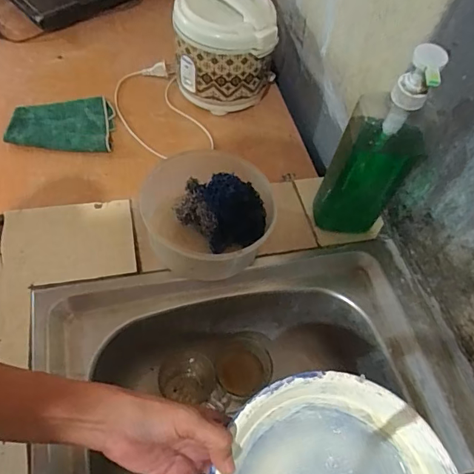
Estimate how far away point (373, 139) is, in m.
0.508
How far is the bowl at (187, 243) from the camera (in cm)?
58.1
